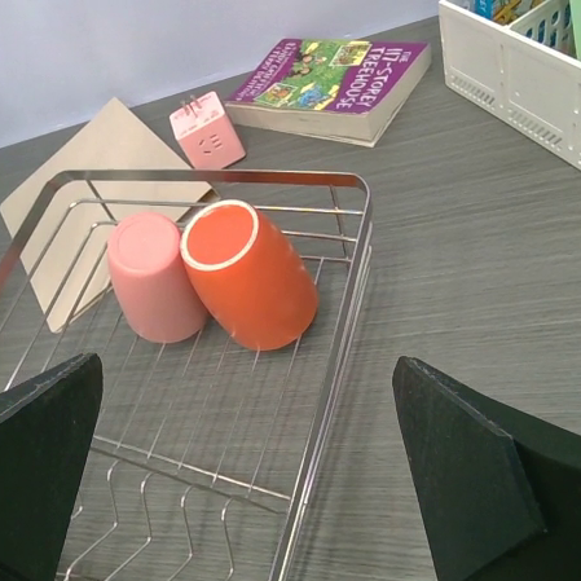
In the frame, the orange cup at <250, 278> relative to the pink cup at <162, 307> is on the right.
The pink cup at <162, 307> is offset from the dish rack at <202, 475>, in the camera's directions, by 30 millimeters left, 131 millimeters up and 3 millimeters back.
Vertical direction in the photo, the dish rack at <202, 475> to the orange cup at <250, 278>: up.
